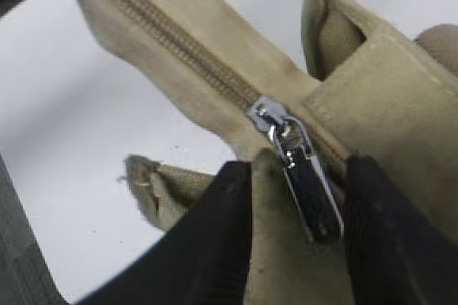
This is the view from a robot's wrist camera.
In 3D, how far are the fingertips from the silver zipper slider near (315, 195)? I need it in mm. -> 5 mm.
